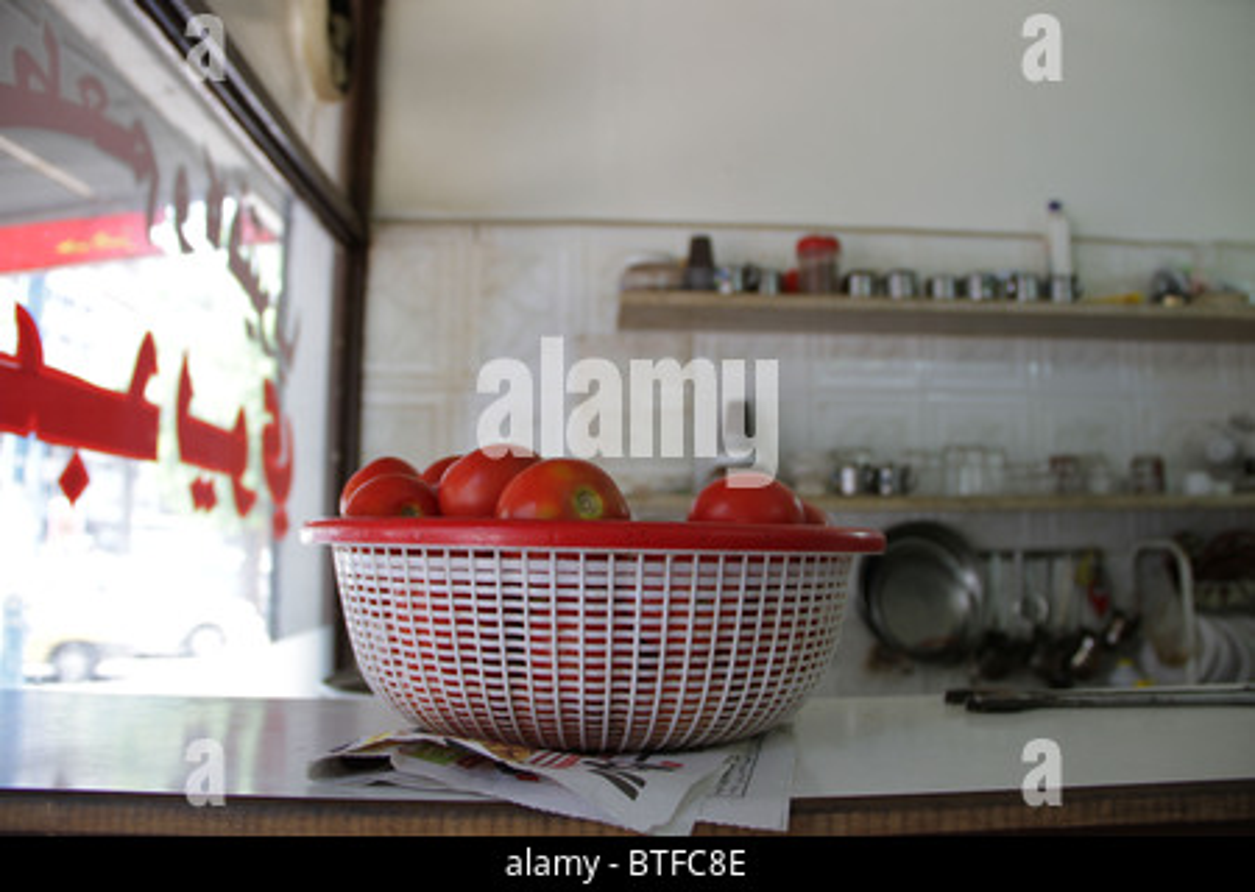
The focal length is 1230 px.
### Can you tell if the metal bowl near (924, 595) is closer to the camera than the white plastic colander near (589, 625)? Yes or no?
no

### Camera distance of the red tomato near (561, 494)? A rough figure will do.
78 centimetres

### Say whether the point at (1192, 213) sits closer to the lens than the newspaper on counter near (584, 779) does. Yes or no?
no

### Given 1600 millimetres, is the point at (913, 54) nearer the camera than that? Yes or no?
no

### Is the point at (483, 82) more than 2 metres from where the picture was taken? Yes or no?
yes

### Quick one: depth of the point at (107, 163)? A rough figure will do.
137 centimetres

